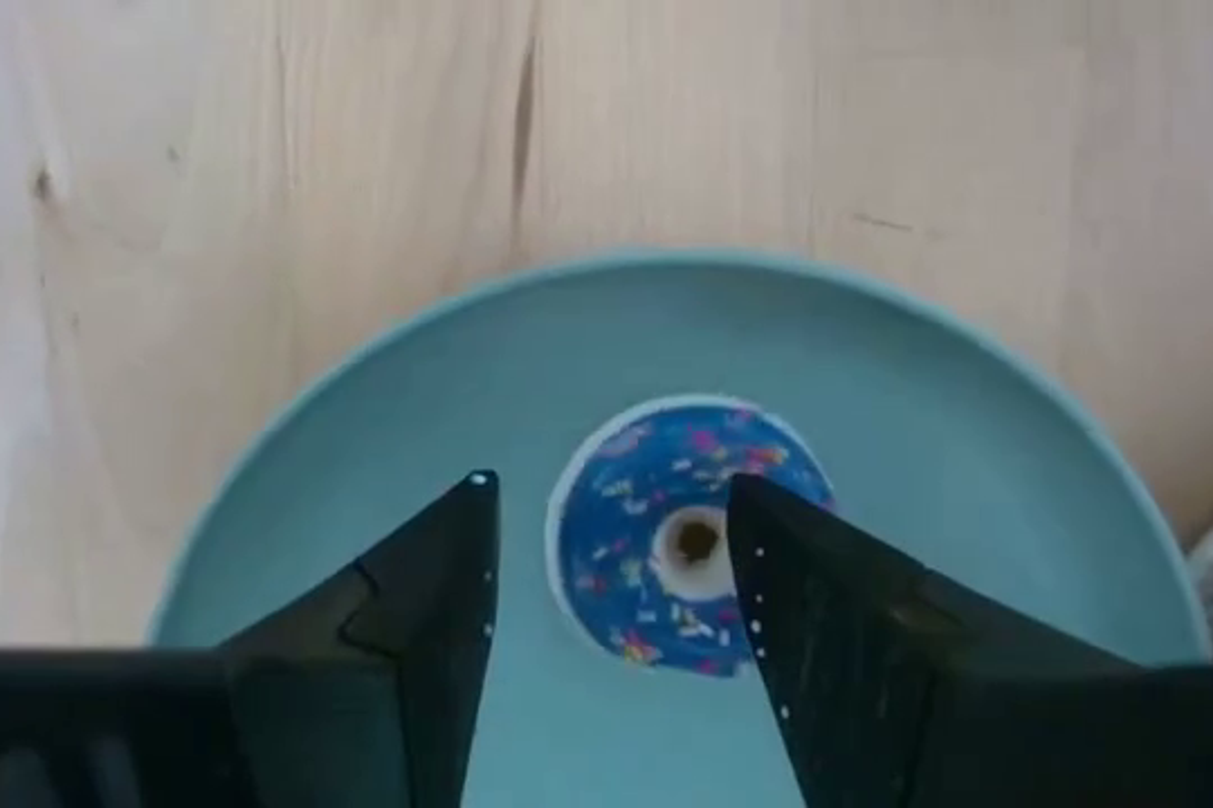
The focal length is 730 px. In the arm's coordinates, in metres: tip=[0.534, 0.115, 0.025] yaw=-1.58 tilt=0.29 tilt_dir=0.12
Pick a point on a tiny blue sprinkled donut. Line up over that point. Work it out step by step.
Tiny blue sprinkled donut: at (683, 535)
Going straight down, the gripper lands at: (612, 520)
Offset right in the image ≈ 0.012 m
Offset up in the image ≈ -0.003 m
Image right, in the arm's axes = (cos(yaw), sin(yaw)) = (cos(-1.58), sin(-1.58)) = (-0.009, -1.000)
Image up, in the arm's axes = (-sin(yaw), cos(yaw)) = (1.000, -0.009)
Move = offset right × image right + offset up × image up = 0.012 × (-0.009, -1.000) + (-0.003) × (1.000, -0.009) = (-0.003, -0.012) m
Goal = tip + move = (0.534, 0.115) + (-0.003, -0.012) = (0.531, 0.103) m
Distance to move = √((-0.003)² + (-0.012)²) = 0.012 m
Lined up already (within 0.02 m)? 0.012 < 0.02, so yes
